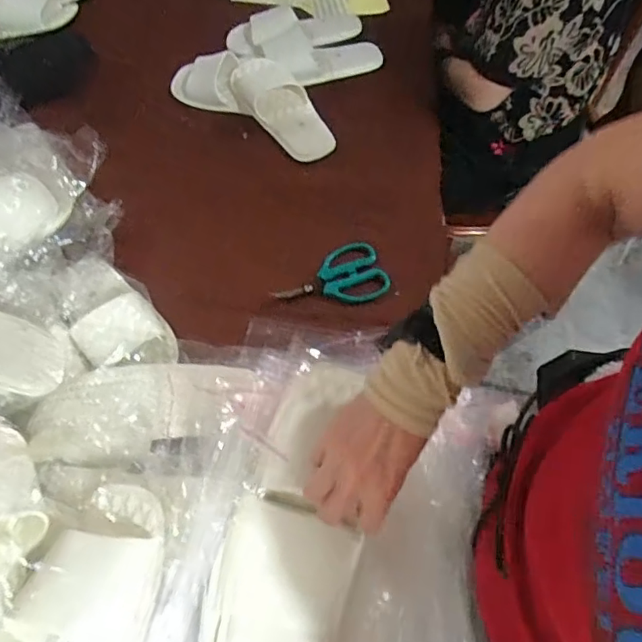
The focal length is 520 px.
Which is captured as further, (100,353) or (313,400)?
(100,353)

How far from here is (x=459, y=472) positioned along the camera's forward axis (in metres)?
0.507

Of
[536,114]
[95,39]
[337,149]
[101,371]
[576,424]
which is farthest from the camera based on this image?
[95,39]

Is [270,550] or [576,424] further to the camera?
[270,550]

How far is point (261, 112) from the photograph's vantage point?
841 millimetres

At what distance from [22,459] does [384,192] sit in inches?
22.81

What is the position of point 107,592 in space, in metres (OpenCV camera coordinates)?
(-0.161, 0.203, 0.417)

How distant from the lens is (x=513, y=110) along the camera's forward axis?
944mm

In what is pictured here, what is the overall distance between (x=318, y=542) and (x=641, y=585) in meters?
0.304

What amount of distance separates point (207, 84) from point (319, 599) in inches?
30.80

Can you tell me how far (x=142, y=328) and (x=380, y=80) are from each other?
61.1cm

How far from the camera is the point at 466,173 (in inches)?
41.66

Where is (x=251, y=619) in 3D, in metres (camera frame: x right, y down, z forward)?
(-0.056, 0.239, 0.444)

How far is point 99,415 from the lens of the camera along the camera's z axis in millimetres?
541

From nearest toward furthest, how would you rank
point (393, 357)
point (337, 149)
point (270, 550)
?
point (393, 357) → point (270, 550) → point (337, 149)

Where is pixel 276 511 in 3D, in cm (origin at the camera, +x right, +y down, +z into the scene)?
(-3.8, 16.4, 47.0)

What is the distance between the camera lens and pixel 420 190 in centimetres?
79.1

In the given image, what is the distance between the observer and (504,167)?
1.047m

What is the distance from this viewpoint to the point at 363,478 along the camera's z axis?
1.356 ft

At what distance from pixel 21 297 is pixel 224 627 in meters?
0.417

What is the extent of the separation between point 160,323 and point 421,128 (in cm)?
51.2

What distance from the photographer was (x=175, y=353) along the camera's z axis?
63.4cm

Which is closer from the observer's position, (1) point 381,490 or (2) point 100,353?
(1) point 381,490
